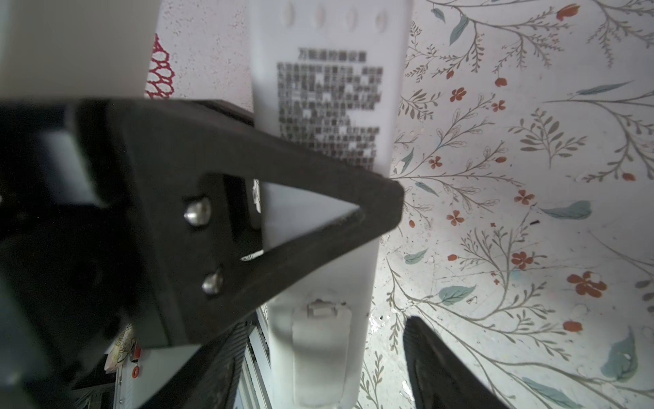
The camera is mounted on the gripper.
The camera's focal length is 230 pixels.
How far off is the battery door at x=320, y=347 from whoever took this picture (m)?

0.101 m

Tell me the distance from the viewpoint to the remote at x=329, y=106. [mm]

70 mm

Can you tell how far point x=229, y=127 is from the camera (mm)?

56 mm

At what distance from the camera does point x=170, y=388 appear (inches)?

2.3 in

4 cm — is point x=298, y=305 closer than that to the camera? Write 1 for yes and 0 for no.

0

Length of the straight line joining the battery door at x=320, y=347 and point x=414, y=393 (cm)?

3.9 cm

